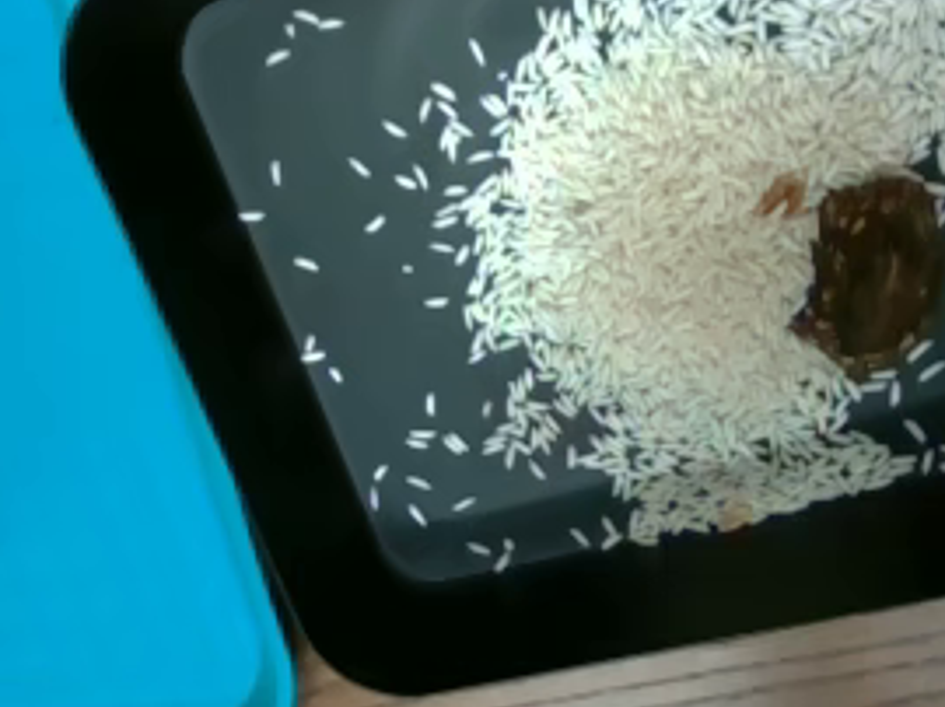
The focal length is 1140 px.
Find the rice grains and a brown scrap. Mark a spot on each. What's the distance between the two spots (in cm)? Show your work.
Rice grains: at (645, 292), depth ≈ 27.5 cm
Brown scrap: at (876, 267), depth ≈ 24.4 cm
Offset across the image ≈ 4.3 cm
Depth offset = 27.5 − 24.4 = 3.1 cm
Total distance = √(offset across the image² + depth offset²) = √(4.3² + 3.1²) = 5.3 cm
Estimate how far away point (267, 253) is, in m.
0.30
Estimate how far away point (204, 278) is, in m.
0.29
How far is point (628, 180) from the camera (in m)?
0.27
